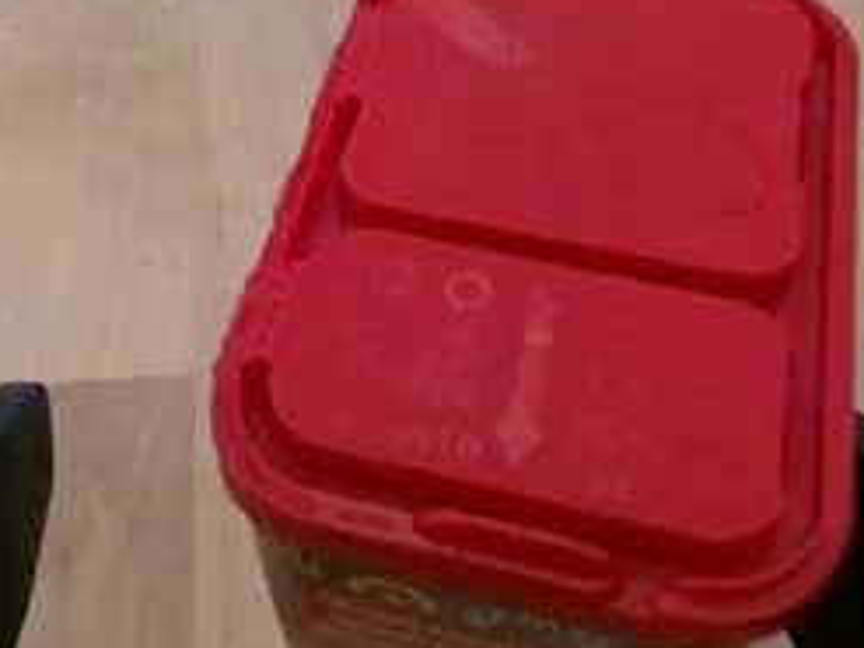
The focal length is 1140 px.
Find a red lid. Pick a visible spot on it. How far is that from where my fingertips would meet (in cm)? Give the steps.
Where the fingertips would meet: at (411, 451), depth ≈ 10.9 cm
Red lid: at (536, 362), depth ≈ 8.1 cm
Ahead = object depth - fingertip depth = 8.1 - 10.9 = -2.8 cm
Right of the fingertips ≈ 0.6 cm
Down from the fingertips ≈ -1.1 cm
Straight-line distance = √(ahead² + right² + down²) = √((-2.8)² + 0.6² + (-1.1)²) = 3.1 cm
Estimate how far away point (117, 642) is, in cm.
15.7
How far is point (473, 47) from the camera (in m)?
0.098
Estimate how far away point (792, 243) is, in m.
0.086
